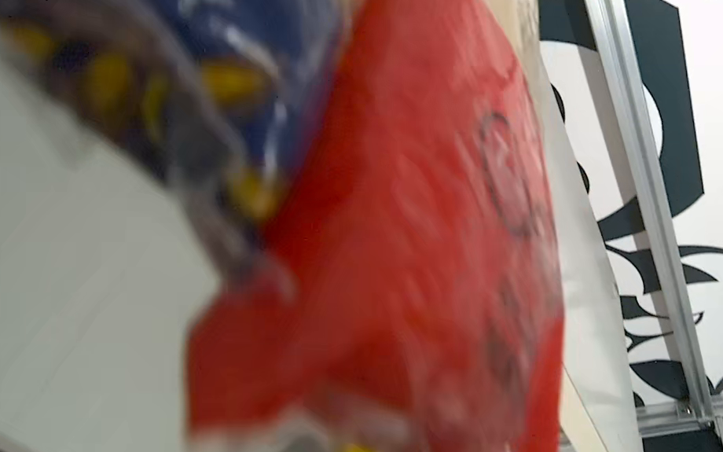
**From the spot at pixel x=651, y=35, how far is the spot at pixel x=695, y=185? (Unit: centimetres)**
19.3

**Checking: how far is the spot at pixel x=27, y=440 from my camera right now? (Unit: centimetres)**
34.7

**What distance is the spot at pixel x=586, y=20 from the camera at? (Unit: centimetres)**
41.1

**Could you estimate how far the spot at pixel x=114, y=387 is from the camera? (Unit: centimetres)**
38.9

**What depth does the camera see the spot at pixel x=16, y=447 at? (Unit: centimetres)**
34.7

